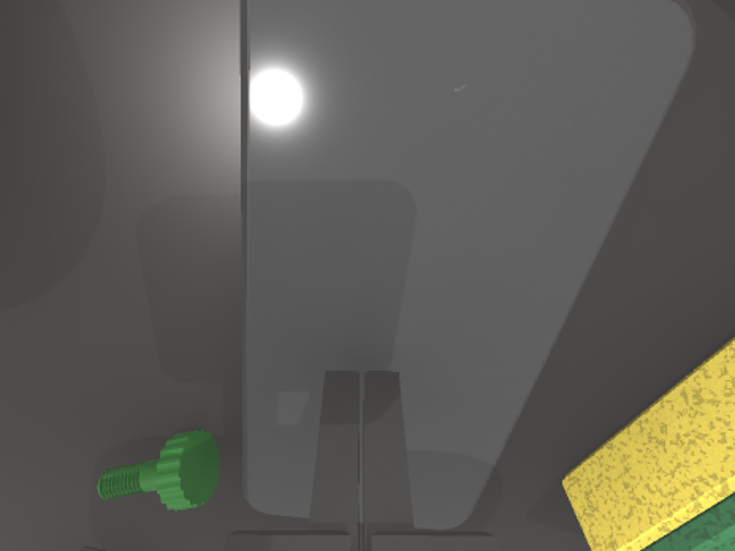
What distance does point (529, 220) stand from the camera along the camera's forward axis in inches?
2.96

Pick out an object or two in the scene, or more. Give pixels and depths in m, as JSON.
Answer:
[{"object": "bolt", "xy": [176, 472], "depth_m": 0.105}, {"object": "phone", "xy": [428, 187], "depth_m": 0.072}]

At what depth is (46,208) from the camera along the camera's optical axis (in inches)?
3.24

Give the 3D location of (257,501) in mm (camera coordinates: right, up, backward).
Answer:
(-34, -68, -125)

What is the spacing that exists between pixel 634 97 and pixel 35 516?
0.706 feet

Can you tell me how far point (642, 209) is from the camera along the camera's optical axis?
83 millimetres

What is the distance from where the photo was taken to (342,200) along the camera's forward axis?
7.3cm

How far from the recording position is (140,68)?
2.68 inches

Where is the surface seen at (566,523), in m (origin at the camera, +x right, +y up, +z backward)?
(0.070, -0.087, -0.147)

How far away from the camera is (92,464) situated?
12.9 centimetres

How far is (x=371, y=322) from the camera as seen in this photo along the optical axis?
0.088 meters

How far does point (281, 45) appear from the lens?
0.059m
